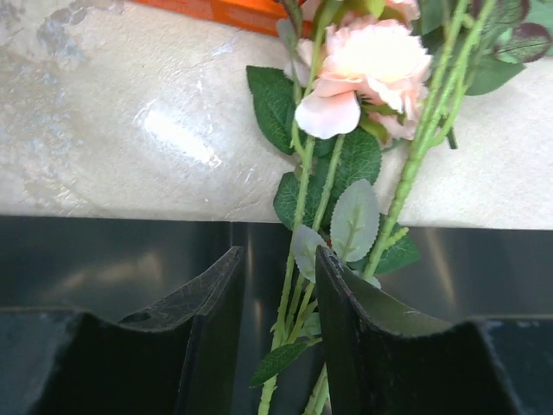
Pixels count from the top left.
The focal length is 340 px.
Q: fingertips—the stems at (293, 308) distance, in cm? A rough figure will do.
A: My estimate: 4 centimetres.
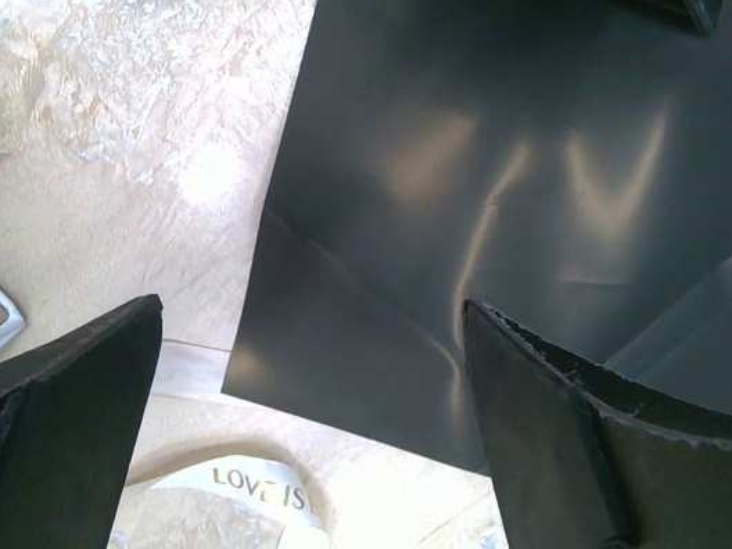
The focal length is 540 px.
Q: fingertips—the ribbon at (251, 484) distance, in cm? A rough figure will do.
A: My estimate: 15 centimetres.
